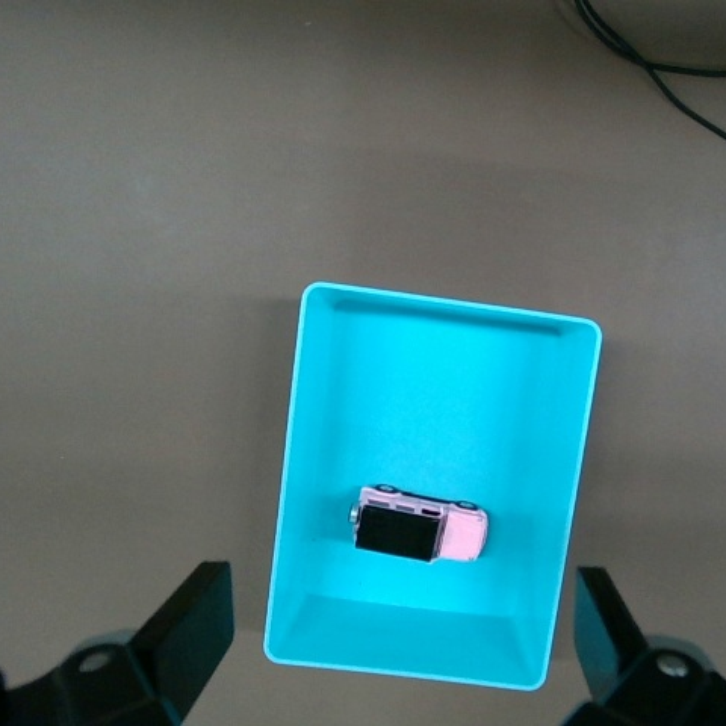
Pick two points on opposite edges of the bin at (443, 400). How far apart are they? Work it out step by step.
Actual size ≈ 23.9 cm
Edge pixels: (283, 471), (576, 504)
Size in pixels = √((576 - 283)² + (504 - 471)²) = 295 px
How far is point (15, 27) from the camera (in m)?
0.533
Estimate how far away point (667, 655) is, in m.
0.107
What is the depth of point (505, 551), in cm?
57.0
